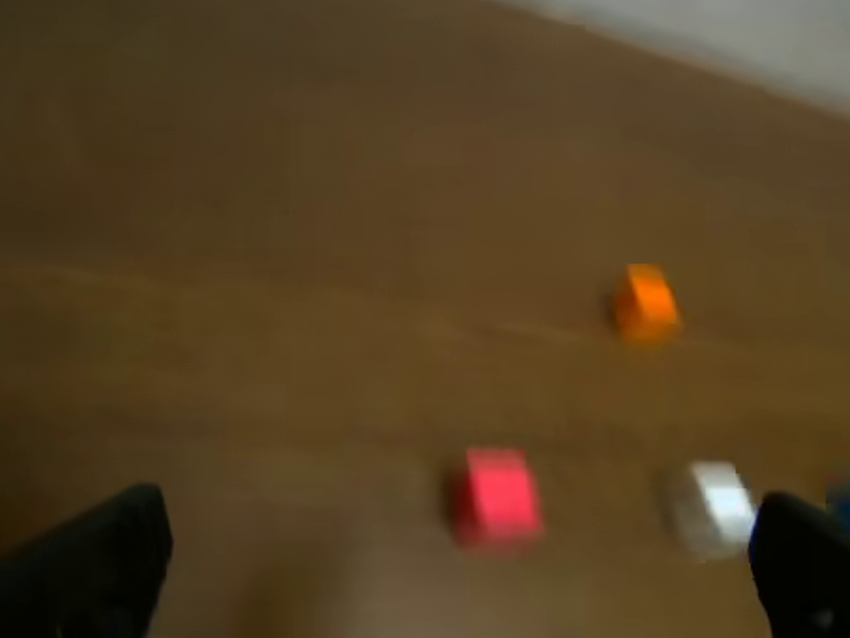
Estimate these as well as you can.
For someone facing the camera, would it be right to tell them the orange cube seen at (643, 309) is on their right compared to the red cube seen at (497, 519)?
No
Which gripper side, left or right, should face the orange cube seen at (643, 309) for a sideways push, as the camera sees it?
Right
